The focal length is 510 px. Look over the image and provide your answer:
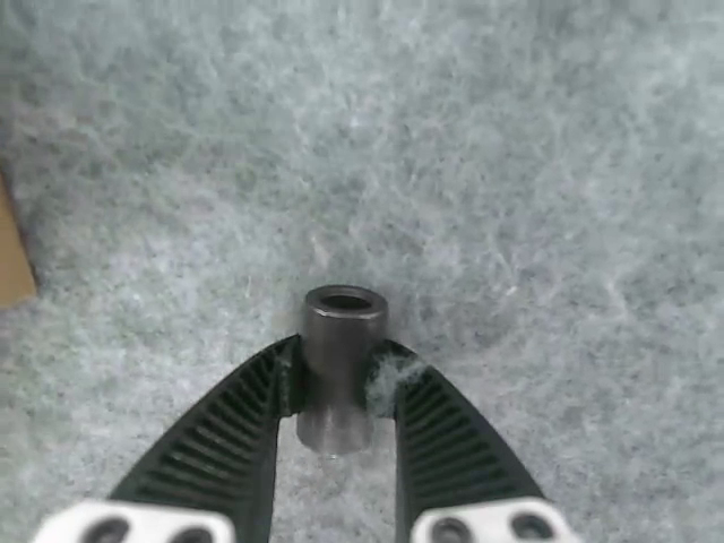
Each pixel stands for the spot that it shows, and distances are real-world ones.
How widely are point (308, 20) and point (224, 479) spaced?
0.096m

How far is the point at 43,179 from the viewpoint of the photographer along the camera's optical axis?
12.4 cm

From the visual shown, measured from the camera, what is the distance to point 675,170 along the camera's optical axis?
0.380ft

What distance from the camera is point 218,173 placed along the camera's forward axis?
0.122 m

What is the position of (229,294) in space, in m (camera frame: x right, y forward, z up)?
(-0.036, 0.128, -0.006)

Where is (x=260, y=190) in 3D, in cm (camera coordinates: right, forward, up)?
(-2.7, 12.2, 2.0)

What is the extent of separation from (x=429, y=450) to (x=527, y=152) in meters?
0.069

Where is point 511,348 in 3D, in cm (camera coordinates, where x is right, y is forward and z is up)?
(3.5, 12.7, -1.9)

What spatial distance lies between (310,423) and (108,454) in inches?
2.50

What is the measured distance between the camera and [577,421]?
131 millimetres

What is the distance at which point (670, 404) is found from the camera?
0.128 meters

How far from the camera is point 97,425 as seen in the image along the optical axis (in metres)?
0.137

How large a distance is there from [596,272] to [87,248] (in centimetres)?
12.4

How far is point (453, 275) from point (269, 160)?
0.170ft

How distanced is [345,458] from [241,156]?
3.23 inches

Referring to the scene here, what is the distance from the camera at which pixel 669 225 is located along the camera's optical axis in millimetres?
119

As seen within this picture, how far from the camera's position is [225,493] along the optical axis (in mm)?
82

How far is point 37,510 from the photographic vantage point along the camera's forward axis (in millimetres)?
142
